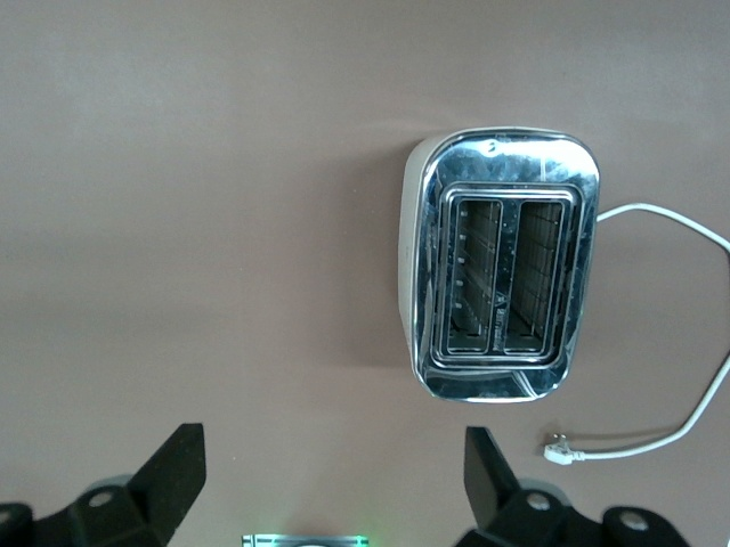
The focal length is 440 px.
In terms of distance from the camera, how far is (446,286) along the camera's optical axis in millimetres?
385

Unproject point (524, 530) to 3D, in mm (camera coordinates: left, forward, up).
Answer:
(-34, 94, -55)

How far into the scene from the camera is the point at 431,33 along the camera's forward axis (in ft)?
1.60

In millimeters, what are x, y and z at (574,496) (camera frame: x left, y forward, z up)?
(-314, 665, -336)

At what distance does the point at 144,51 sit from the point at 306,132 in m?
0.20

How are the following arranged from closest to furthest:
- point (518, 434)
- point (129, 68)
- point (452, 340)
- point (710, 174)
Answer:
1. point (452, 340)
2. point (129, 68)
3. point (710, 174)
4. point (518, 434)

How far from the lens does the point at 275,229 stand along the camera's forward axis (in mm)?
546

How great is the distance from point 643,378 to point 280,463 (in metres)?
0.53

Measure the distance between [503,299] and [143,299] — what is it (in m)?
0.45

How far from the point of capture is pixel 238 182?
52.9cm

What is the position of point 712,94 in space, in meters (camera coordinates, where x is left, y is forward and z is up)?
(-0.401, 0.510, 0.212)

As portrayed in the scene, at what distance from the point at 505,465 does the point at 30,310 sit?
65.3 centimetres

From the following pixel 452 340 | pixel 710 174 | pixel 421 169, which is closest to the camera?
pixel 421 169

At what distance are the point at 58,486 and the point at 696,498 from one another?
0.96m

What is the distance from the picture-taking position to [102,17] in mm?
478

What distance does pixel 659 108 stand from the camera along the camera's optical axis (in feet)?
1.69

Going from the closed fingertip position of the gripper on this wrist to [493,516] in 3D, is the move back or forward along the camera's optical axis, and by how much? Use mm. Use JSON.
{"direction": "back", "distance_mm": 49}

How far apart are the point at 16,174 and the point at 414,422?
59.5cm

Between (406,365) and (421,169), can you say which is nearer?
(421,169)

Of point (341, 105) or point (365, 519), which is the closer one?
point (341, 105)

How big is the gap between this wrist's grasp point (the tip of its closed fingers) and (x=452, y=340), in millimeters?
257

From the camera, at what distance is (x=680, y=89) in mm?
509

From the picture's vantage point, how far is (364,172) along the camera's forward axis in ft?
1.73

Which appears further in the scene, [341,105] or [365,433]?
[365,433]

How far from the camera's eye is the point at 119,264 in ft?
1.82

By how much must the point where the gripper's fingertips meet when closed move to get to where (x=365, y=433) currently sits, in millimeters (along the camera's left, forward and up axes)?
(-7, 465, -166)

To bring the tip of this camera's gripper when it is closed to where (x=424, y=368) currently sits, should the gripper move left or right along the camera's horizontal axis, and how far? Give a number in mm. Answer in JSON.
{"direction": "right", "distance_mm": 63}
